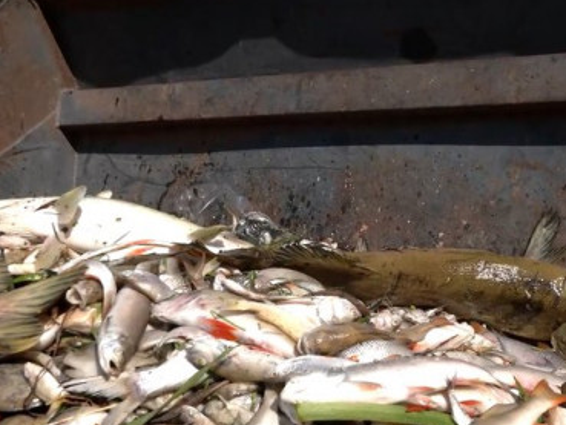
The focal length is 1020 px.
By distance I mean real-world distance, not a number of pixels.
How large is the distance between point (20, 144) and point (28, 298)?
4.75 ft

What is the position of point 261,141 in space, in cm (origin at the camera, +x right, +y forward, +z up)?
(-8, 412, 28)

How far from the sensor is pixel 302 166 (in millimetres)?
4016

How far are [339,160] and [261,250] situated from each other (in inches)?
22.3

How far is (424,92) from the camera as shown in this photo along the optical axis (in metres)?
3.57

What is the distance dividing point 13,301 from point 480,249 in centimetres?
157

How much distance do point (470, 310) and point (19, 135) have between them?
2313 mm

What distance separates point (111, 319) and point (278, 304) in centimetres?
51

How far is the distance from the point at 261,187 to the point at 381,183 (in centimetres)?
57

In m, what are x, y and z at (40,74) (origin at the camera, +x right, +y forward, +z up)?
(-1.05, 4.60, 0.61)

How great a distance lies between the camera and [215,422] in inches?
113

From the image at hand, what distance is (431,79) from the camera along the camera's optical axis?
355cm

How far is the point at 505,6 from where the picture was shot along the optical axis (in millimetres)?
3407

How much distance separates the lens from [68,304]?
346 centimetres

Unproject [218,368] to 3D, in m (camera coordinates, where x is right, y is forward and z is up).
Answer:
(-0.18, 2.96, -0.45)

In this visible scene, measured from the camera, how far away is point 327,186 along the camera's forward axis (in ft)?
13.0

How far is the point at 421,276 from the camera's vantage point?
133 inches

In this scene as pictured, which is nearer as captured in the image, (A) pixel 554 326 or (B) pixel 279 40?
(A) pixel 554 326

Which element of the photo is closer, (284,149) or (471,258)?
(471,258)

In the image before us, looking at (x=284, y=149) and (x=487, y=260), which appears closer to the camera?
(x=487, y=260)

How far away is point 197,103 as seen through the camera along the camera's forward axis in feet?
13.8
